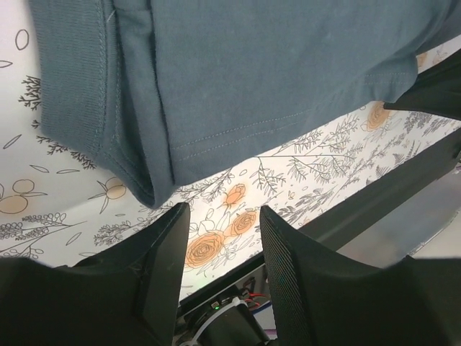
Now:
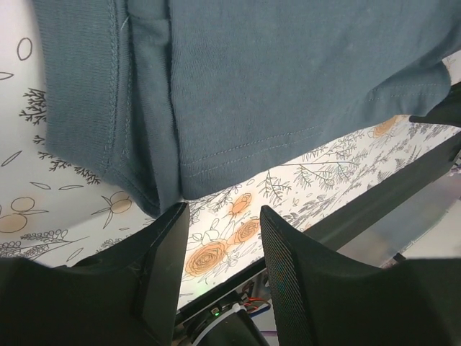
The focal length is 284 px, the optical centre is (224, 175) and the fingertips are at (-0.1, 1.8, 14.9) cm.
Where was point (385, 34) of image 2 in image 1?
[363, 24]
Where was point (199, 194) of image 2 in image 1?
[190, 180]
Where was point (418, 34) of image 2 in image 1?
[398, 23]
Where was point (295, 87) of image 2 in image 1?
[277, 75]
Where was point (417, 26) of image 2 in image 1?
[395, 16]
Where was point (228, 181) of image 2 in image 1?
[218, 166]
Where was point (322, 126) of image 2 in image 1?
[306, 113]
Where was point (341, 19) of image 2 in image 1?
[317, 10]
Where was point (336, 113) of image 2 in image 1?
[320, 101]
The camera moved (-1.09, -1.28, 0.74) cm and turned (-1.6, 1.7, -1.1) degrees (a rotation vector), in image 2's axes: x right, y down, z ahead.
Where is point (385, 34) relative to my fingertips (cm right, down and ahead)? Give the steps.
Match in image 1: (363, 24)
Lens distortion: small
Without the rotation = (363, 24) rotated by (1.6, -1.7, 1.1) degrees = (358, 19)
Disparity in x = 358 - 385 = -27 px
Pixels from centre = 358 - 224 = 134 px
Depth = (focal length * move right - pixels from centre * move ahead) / disparity = (284 * (-1.09) - 134 * 0.74) / (-27) = (-309.56 - 99.16) / (-27) = -408.72 / (-27) = 15.1 cm
Right of the camera ~ 8.7 cm
Down from the camera ~ -7.6 cm
Offset = (right, down, depth) - fingertips = (8.7, -7.6, 15.1) - (-0.1, 1.8, 14.9) = (8.8, -9.4, 0.2) cm
Would the fingertips close on that exact spot? no
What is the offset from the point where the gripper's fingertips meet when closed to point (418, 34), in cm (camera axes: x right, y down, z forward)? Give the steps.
Match in image 1: (398, 23)
Lens distortion: small
Without the rotation = (398, 23) rotated by (1.6, -1.7, 1.1) degrees = (392, 19)
Disparity in x = 392 - 418 = -26 px
Pixels from centre = 392 - 224 = 168 px
Depth = (focal length * move right - pixels from centre * move ahead) / disparity = (284 * (-1.09) - 168 * 0.74) / (-26) = (-309.56 - 124.32) / (-26) = -433.88 / (-26) = 16.7 cm
Right of the camera ~ 11.6 cm
Down from the camera ~ -8.5 cm
Offset = (right, down, depth) - fingertips = (11.6, -8.5, 16.7) - (-0.1, 1.8, 14.9) = (11.7, -10.3, 1.8) cm
Would the fingertips close on that exact spot? no
